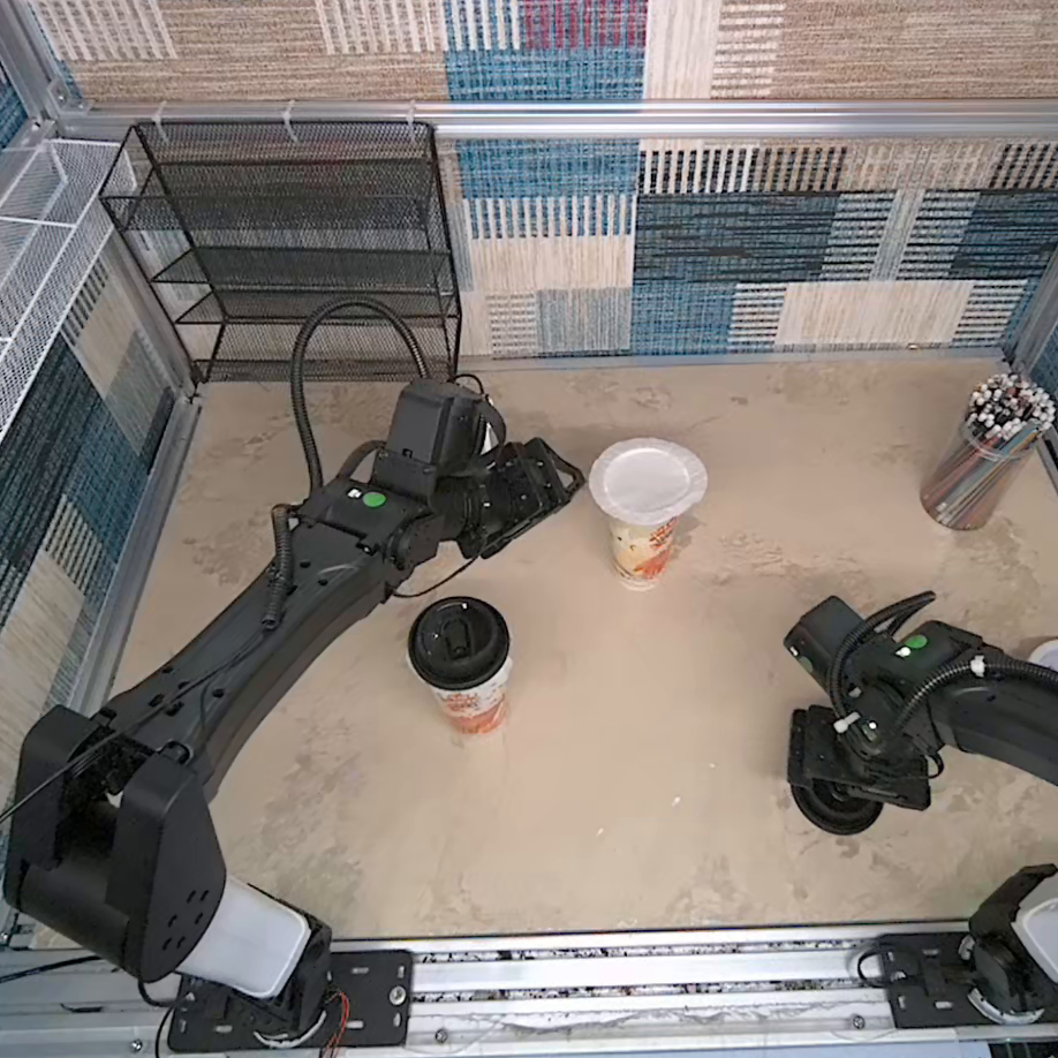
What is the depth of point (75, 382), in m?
1.012
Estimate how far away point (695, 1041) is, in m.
0.732
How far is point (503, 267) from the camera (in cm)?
115.2
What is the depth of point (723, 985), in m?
0.768
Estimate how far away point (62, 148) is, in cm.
93.4
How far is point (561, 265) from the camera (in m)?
1.151
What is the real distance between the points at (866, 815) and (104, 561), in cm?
91.0
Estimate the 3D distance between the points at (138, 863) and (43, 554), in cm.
63.9
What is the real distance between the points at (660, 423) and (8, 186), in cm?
76.6
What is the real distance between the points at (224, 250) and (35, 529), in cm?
40.6
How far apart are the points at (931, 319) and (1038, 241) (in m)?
0.167
